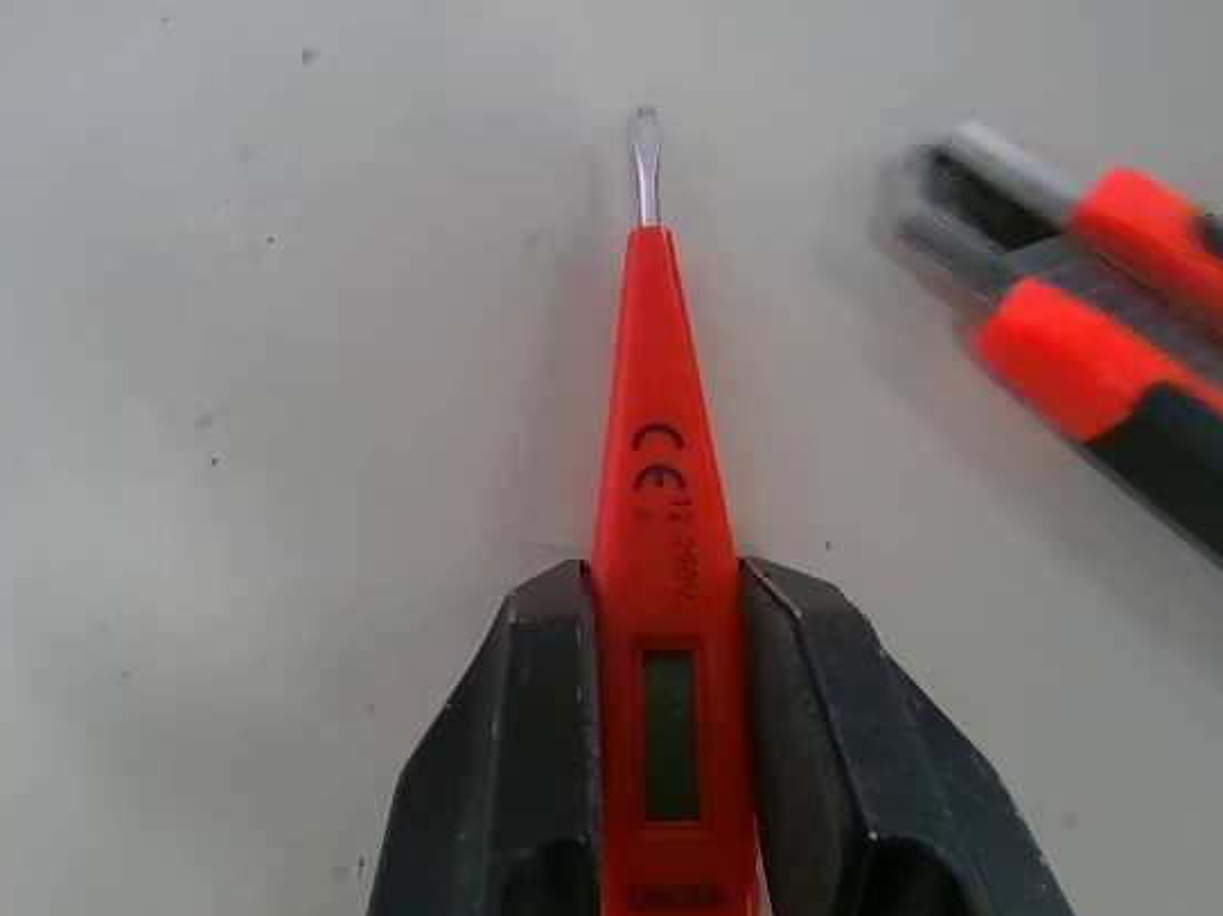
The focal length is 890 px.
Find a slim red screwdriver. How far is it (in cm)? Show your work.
Pixel: (657, 680)
Opposite edges: (592, 583), (736, 581)
Span in the image = √((736 - 592)² + (583 - 581)²) = 144 px
Physical span ≈ 1.5 cm
Depth = focal length × physical span / span in the image = 890 × 1.5 / 144 = 9.3 cm
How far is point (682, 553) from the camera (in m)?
0.091
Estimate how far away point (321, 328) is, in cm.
11.0
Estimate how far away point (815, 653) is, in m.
0.075
